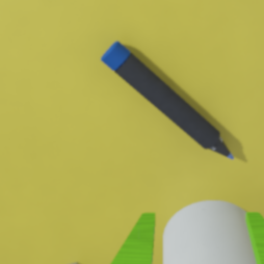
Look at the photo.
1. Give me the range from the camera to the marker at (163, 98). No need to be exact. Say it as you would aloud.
Twenty-one centimetres.
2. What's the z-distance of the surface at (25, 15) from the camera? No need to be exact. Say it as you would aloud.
Twenty-one centimetres.
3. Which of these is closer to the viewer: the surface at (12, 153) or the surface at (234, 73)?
The surface at (234, 73).
